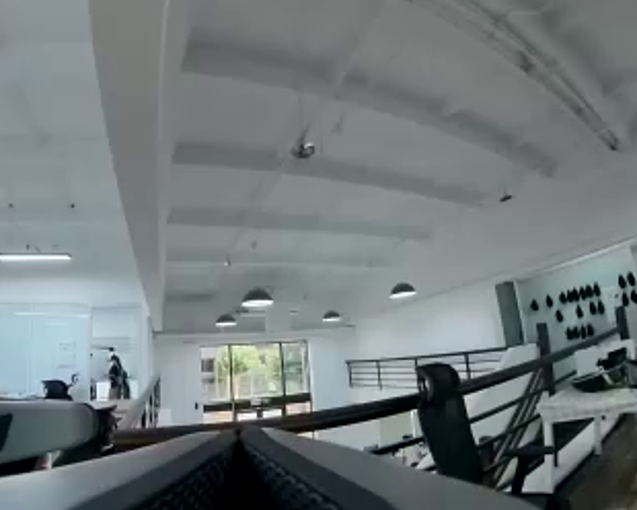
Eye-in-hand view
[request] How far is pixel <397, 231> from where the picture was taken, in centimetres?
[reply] 649.7 centimetres.
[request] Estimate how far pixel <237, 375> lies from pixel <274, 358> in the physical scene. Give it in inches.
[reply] 41.7 inches.
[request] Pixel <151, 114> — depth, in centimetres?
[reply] 101.6 centimetres.
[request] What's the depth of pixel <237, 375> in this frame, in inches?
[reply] 280.8 inches.
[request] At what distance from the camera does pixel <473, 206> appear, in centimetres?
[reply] 582.9 centimetres.
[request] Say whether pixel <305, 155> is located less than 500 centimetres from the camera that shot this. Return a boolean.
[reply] True
